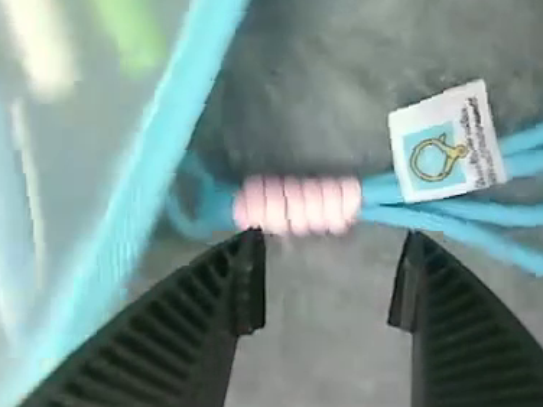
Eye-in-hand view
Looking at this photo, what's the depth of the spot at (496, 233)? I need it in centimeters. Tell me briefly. Depth: 19.5 centimetres.
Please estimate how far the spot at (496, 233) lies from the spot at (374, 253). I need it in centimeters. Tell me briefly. Just about 3.7 centimetres.
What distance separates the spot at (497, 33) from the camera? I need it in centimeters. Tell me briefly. Roughly 17.4 centimetres from the viewpoint.
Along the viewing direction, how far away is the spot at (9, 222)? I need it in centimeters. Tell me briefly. 20.8 centimetres, roughly.
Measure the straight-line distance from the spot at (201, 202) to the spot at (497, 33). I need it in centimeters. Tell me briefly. About 9.8 centimetres.
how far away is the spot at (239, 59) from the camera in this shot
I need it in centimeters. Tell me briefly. 18.3 centimetres, roughly.
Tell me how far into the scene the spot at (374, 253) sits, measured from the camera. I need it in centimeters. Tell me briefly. 19.9 centimetres, roughly.
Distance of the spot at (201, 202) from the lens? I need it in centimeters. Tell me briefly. Around 19.6 centimetres.
